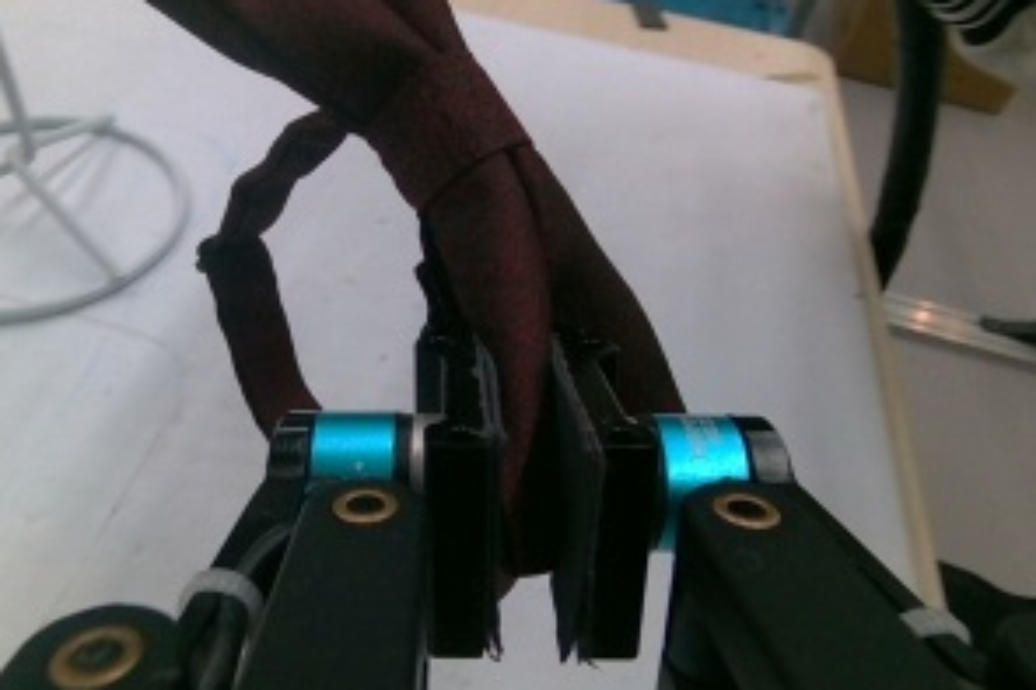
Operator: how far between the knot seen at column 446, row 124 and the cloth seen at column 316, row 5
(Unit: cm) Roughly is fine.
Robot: Straight line: 2 centimeters.
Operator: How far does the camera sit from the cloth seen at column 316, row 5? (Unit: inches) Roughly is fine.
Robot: I'd say 3 inches.
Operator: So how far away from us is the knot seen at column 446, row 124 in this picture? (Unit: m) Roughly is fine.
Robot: It's 0.09 meters away.
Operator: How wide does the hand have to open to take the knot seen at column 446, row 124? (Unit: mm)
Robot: Approximately 16 millimeters.
